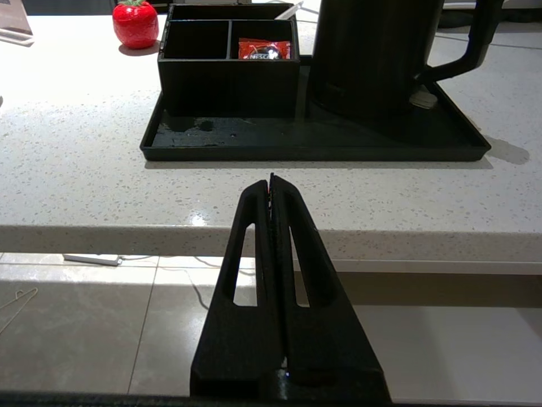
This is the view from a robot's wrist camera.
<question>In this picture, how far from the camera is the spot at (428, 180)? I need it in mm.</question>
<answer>The depth is 351 millimeters.</answer>
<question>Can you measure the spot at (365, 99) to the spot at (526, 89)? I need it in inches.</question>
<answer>Roughly 10.2 inches.</answer>
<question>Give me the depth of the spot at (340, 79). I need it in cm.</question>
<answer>Around 41.4 centimeters.</answer>
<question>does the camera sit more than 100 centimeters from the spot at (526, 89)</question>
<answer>No</answer>
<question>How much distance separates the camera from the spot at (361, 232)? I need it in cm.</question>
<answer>I'd say 30.3 centimeters.</answer>
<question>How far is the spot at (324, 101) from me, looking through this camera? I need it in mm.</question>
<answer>Looks like 437 millimeters.</answer>
